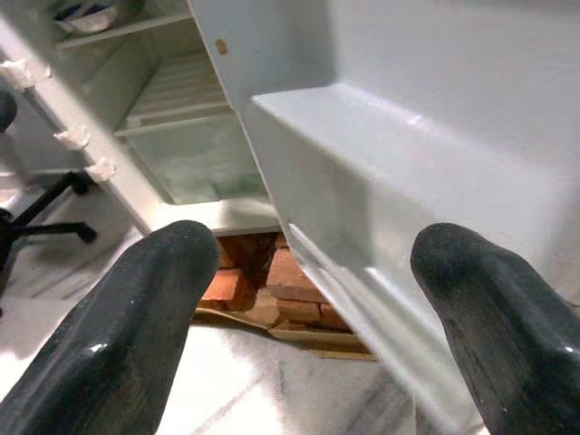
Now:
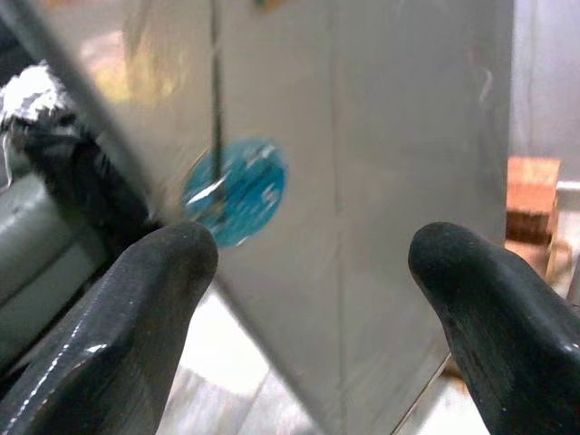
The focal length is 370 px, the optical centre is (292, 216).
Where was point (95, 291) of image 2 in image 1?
on the gripper
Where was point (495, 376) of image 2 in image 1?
on the gripper
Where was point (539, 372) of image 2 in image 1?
on the gripper
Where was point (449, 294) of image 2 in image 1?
on the gripper
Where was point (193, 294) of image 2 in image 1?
on the gripper
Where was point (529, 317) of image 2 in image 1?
on the gripper
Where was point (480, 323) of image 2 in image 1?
on the gripper
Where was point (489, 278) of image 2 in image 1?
on the gripper
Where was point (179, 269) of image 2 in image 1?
on the gripper
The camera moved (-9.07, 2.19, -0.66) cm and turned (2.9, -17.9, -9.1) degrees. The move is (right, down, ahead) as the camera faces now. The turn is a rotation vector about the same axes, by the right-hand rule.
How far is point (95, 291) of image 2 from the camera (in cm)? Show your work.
Same point in image 1: it moves with the camera, so can't triangulate
Depth ≈ 6.4 cm
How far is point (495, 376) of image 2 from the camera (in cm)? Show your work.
Same point in image 1: it moves with the camera, so can't triangulate
Depth ≈ 6.7 cm
